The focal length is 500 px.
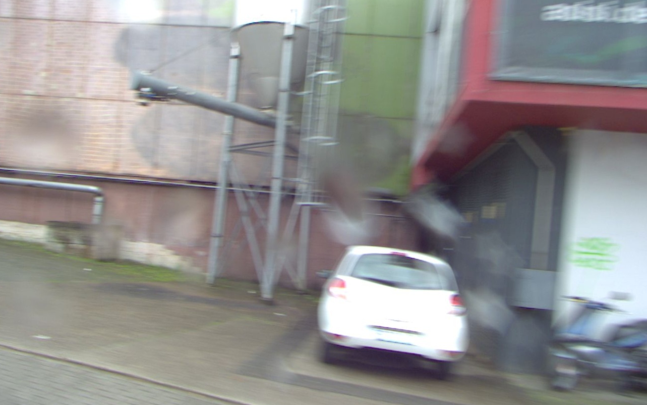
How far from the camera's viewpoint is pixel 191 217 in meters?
15.0

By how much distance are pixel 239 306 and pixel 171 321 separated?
320 cm

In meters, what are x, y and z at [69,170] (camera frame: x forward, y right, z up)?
(15.68, -8.10, 0.97)

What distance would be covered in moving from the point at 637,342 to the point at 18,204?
648 inches

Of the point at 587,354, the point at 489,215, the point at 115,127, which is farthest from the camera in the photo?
the point at 115,127

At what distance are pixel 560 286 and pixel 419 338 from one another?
2366 millimetres

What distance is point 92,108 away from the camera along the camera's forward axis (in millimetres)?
15759

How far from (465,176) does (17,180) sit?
13586mm

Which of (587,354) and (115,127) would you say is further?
(115,127)

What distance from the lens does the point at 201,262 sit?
585 inches

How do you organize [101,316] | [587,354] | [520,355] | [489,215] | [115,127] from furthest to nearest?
1. [115,127]
2. [489,215]
3. [101,316]
4. [520,355]
5. [587,354]

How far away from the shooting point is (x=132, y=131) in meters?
15.6

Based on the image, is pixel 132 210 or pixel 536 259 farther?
pixel 132 210

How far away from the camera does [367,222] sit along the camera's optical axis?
14.5 metres

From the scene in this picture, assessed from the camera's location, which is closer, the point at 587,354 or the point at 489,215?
the point at 587,354

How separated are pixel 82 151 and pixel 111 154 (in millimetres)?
993

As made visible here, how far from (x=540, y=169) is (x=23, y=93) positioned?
15.8 metres

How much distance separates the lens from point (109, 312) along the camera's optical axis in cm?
794

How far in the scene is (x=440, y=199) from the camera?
46.0 ft

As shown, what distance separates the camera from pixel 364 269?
236 inches

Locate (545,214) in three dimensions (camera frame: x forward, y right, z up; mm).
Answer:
(6895, 3015, -165)

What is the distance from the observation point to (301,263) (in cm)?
1454

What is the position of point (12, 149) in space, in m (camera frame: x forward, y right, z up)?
(15.88, -10.04, 1.62)
